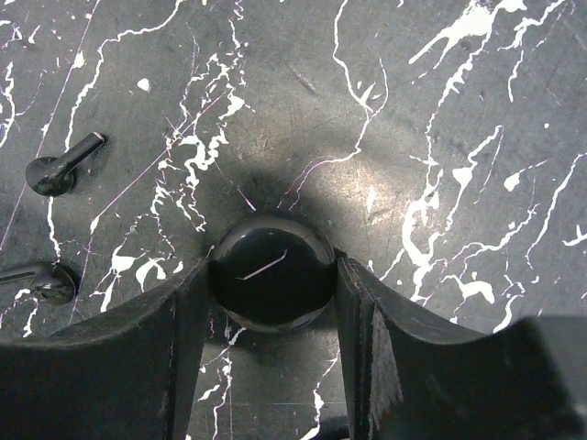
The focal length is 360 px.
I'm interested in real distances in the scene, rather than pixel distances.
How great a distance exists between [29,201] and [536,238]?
214 mm

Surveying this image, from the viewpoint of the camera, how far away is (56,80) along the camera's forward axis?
14.2cm

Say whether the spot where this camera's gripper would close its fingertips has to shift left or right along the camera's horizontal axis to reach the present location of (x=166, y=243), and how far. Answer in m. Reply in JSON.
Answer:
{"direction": "left", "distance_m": 0.046}

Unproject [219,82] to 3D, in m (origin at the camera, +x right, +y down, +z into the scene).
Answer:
(-0.030, -0.056, 0.143)

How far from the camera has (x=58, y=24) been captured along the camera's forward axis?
0.456ft

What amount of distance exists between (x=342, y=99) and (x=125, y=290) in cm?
12.1

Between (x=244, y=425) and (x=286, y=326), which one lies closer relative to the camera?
(x=286, y=326)

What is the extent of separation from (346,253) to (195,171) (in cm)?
7.1

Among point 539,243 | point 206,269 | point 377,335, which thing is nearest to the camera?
point 377,335

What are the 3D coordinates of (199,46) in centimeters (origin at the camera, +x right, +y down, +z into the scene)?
(-3.7, -7.0, 14.1)

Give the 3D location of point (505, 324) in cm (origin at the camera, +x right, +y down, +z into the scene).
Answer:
(9.4, 4.5, 15.8)

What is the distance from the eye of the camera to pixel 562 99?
14.5 centimetres

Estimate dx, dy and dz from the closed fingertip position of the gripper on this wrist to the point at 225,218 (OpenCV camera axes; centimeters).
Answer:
(-2.1, -1.9, 0.1)

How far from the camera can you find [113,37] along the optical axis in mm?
140

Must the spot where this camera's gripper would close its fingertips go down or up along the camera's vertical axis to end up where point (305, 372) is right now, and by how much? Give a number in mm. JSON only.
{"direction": "down", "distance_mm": 50}

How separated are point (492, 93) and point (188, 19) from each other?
12.4 centimetres

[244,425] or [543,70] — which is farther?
[244,425]

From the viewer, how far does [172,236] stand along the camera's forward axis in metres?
0.15

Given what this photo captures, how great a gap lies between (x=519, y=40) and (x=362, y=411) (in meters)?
0.15

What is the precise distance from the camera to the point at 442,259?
15.4 centimetres

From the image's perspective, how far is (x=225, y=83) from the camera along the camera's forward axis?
0.469 feet

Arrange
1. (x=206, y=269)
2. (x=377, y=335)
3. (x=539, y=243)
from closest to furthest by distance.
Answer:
(x=377, y=335) < (x=206, y=269) < (x=539, y=243)

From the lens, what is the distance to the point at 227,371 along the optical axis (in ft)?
0.53

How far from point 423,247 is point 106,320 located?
0.12 metres

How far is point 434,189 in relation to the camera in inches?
5.88

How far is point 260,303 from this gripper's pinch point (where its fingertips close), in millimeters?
21

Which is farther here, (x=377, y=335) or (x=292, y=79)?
(x=292, y=79)
